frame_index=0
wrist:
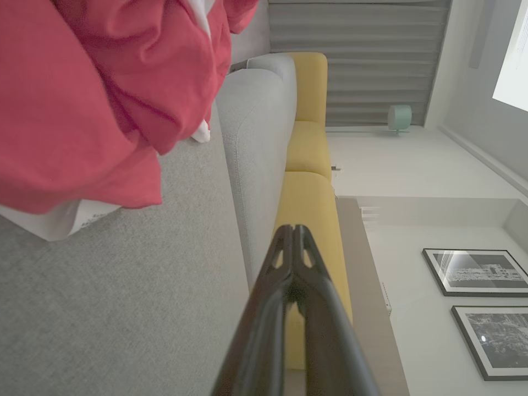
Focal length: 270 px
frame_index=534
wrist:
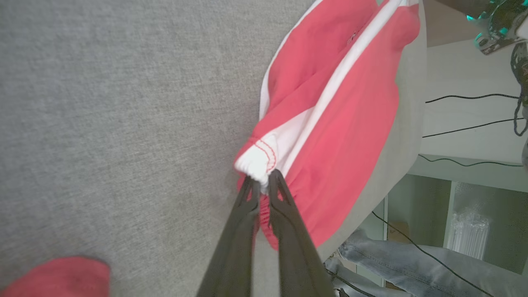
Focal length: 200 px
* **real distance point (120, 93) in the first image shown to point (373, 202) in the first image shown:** 2.2 m
